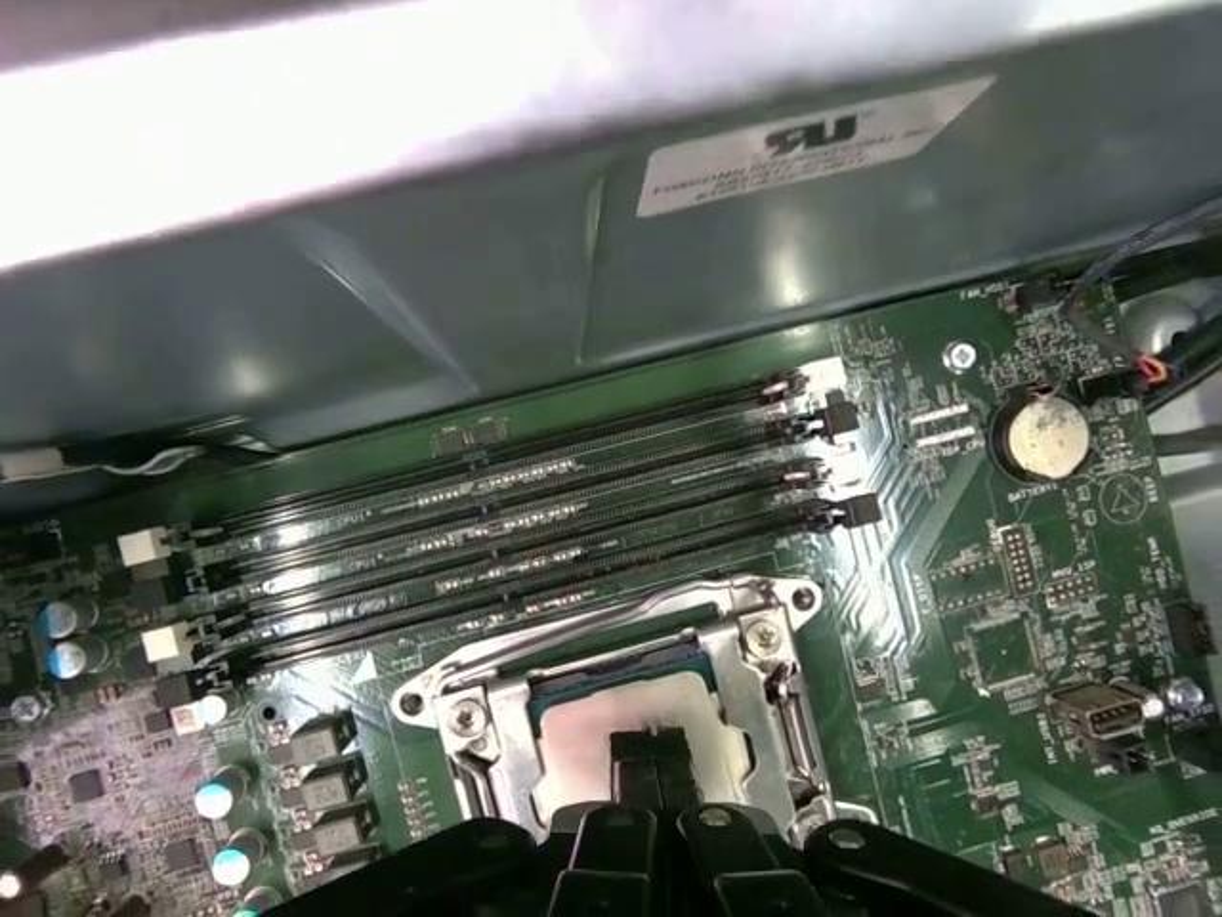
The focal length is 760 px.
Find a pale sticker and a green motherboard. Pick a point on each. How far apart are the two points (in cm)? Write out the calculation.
Pale sticker: pixel (816, 144), depth ~ 6.8 cm
Green motherboard: pixel (982, 526), depth ~ 18.3 cm
Offset in the image plane ~ 8.4 cm
Depth offset = 18.3 - 6.8 = 11.5 cm
Total distance = sqrt(offset in the image plane**2 + depth offset**2) = sqrt(8.4**2 + 11.5**2) = 14.2 cm
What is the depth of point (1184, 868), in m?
0.18
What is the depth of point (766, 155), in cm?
6.8
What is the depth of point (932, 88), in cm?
6.2
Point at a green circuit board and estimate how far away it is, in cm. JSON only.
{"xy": [999, 591], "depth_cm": 18.3}
